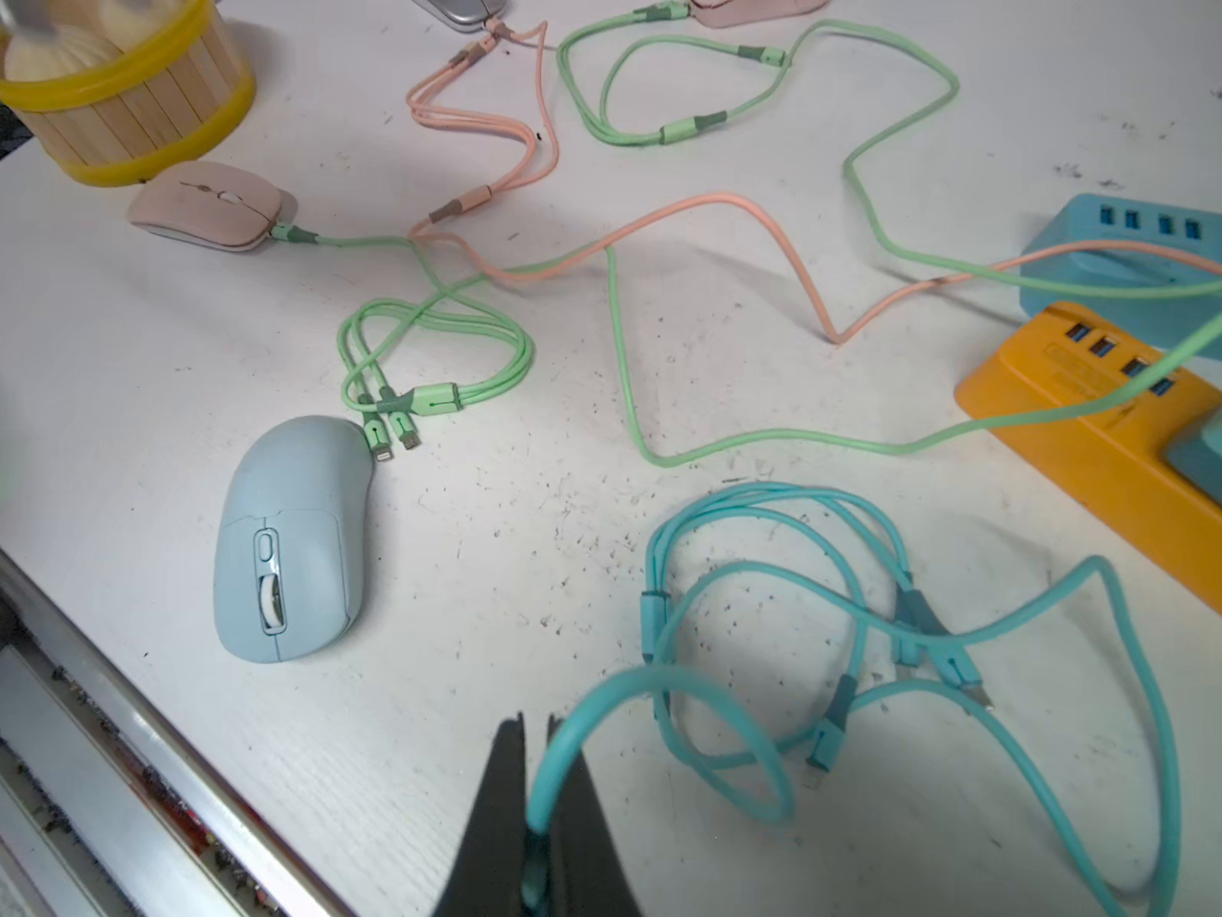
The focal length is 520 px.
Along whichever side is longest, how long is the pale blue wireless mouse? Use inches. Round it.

Probably 4 in.

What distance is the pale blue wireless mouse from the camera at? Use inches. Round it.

Looks like 8 in.

